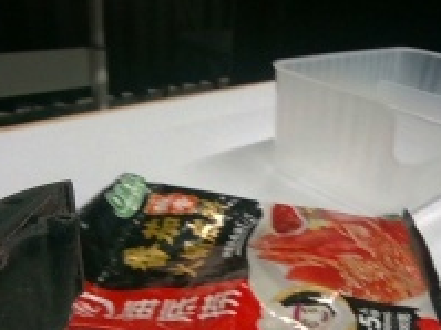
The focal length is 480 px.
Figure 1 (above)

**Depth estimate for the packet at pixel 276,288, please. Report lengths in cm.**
22.1 cm.

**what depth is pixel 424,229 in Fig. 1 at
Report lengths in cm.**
34.9 cm.

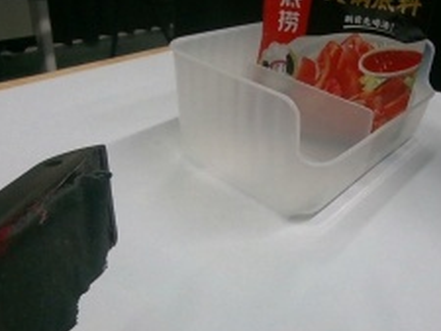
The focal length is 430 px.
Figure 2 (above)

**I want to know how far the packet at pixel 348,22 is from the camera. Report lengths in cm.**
33.8 cm.

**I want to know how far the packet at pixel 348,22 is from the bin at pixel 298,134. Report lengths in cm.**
14.7 cm.

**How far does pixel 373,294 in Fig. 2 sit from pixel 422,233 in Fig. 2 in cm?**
7.7 cm.

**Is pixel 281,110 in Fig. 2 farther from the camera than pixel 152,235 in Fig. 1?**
No.

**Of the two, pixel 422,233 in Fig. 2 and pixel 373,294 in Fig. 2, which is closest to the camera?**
Pixel 373,294 in Fig. 2.

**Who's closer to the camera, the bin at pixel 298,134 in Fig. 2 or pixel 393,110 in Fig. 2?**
The bin at pixel 298,134 in Fig. 2.

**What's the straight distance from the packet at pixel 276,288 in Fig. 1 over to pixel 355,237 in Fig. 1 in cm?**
6.3 cm.

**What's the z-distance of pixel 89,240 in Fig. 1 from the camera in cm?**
27.3 cm.

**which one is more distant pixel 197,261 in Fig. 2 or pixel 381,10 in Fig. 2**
Pixel 381,10 in Fig. 2.

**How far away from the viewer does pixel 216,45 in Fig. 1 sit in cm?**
195.5 cm.

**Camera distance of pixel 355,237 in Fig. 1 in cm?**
25.7 cm.

